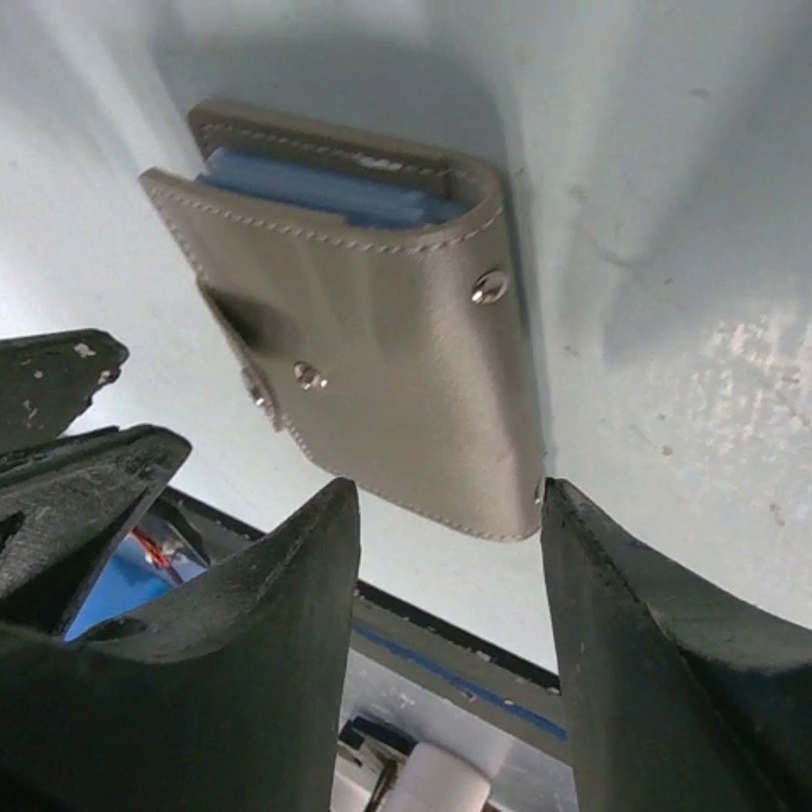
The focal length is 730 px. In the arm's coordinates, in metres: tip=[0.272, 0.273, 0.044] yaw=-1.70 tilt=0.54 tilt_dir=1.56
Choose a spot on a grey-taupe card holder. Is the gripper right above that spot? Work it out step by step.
Grey-taupe card holder: pixel (369, 313)
Where the gripper would land: (480, 448)
Gap right in the picture ≈ -0.021 m
Gap up in the picture ≈ 0.034 m
Picture right, in the arm's axes = (cos(yaw), sin(yaw)) = (cos(-1.70), sin(-1.70)) = (-0.129, -0.992)
Picture up, in the arm's axes = (-sin(yaw), cos(yaw)) = (0.992, -0.129)
Move = gap right × picture right + gap up × picture up = -0.021 × (-0.129, -0.992) + 0.034 × (0.992, -0.129) = (0.036, 0.016) m
Target = tip + move = (0.272, 0.273) + (0.036, 0.016) = (0.308, 0.289) m
Distance to move = √(0.036² + 0.016²) = 0.039 m
Lined up (within 0.02 m)? 0.039 ≥ 0.02, so no
